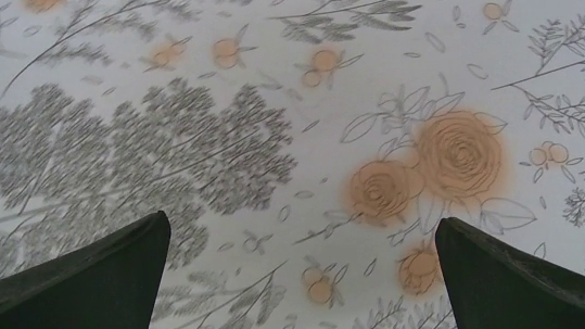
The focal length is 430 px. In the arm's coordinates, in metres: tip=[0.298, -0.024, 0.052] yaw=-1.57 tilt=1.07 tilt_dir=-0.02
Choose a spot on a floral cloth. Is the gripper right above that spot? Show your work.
Floral cloth: pixel (313, 86)
Spot straight below the gripper: (299, 234)
Offset right in the picture ≈ 0.006 m
Offset up in the picture ≈ 0.069 m
Picture right, in the arm's axes = (cos(yaw), sin(yaw)) = (cos(-1.57), sin(-1.57)) = (0.001, -1.000)
Picture up, in the arm's axes = (-sin(yaw), cos(yaw)) = (1.000, 0.001)
Move = offset right × picture right + offset up × picture up = 0.006 × (0.001, -1.000) + 0.069 × (1.000, 0.001) = (0.069, -0.006) m
Goal = tip + move = (0.298, -0.024) + (0.069, -0.006) = (0.367, -0.030) m
Distance to move = √(0.069² + (-0.006)²) = 0.069 m
Lined up (within 0.02 m)? 0.069 ≥ 0.02, so no
